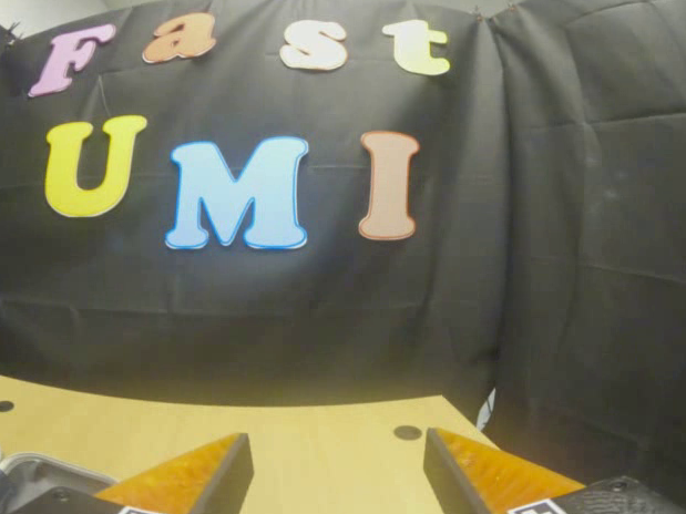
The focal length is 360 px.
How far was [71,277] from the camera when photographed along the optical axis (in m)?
0.680

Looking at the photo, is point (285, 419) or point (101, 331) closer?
point (285, 419)

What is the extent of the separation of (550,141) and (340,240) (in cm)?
61.4

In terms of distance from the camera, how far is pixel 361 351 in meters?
0.814

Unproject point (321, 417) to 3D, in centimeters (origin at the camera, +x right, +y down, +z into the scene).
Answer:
(-4.0, 34.9, 61.4)

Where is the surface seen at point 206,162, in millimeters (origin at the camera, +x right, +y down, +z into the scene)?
(-314, -253, 751)

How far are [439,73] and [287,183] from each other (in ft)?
1.872

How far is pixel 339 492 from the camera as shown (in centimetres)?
40.1

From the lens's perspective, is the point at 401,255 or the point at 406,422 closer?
the point at 406,422

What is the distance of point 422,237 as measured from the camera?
839 millimetres

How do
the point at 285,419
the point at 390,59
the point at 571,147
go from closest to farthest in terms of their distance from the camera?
the point at 285,419 → the point at 571,147 → the point at 390,59

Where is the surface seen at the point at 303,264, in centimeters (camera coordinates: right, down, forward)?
(-8.9, 1.8, 78.9)

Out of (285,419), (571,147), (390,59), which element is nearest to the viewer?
(285,419)

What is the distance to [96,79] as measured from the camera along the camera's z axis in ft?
2.253

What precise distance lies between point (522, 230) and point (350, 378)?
1.965ft

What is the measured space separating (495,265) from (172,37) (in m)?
1.148

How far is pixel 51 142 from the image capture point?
65.9 cm

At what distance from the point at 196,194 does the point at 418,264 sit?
21.82 inches

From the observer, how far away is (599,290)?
0.611m

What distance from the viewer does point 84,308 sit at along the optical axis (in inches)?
27.06

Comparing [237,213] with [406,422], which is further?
[237,213]

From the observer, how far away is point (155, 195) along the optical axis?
0.730m

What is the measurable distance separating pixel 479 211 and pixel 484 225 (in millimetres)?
44
